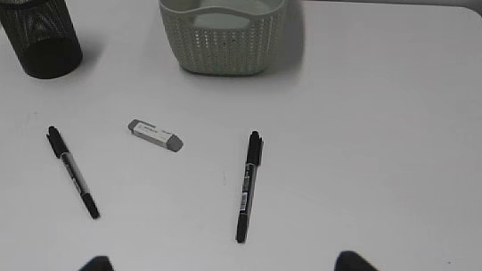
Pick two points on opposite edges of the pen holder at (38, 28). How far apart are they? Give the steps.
True size ≈ 7.4 cm
Edges: (12, 44), (69, 18)
Apparent size = √((69 - 12)² + (44 - 18)²) = 63 px
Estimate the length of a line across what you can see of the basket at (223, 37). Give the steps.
True size ≈ 13.1 cm
Edges: (167, 37), (280, 37)
Apparent size = 280 - 167 = 113 px
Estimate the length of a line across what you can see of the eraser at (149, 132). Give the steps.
True size ≈ 6.5 cm
Edges: (130, 124), (182, 146)
Apparent size = √((182 - 130)² + (146 - 124)²) = 56 px
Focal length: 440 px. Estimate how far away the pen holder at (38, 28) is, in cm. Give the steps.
Distance from the camera = focal length × true size / apparent size = 440 × 7.4 / 63 = 51.7 cm
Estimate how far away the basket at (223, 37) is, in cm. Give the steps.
Distance from the camera = focal length × true size / apparent size = 440 × 13.1 / 113 = 51.0 cm
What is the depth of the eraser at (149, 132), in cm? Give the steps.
Distance from the camera = focal length × true size / apparent size = 440 × 6.5 / 56 = 51.1 cm
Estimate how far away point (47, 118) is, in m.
0.508
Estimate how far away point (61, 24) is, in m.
0.526
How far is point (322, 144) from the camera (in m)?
0.473
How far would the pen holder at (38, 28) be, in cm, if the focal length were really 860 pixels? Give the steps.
Distance from the camera = focal length × true size / apparent size = 860 × 7.4 / 63 = 101.0 cm
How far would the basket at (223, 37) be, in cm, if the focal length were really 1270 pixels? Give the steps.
Distance from the camera = focal length × true size / apparent size = 1270 × 13.1 / 113 = 147.2 cm
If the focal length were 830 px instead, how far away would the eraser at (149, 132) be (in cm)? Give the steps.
Distance from the camera = focal length × true size / apparent size = 830 × 6.5 / 56 = 96.3 cm
